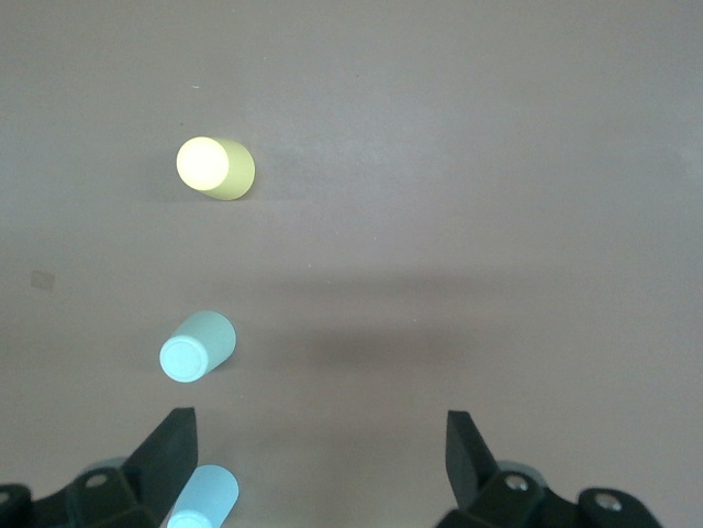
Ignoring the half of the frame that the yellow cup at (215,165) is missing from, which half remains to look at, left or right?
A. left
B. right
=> A
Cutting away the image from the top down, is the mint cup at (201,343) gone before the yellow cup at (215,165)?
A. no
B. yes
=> A
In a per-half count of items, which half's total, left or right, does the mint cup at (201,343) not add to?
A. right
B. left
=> A
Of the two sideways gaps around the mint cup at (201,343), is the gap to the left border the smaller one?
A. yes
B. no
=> A
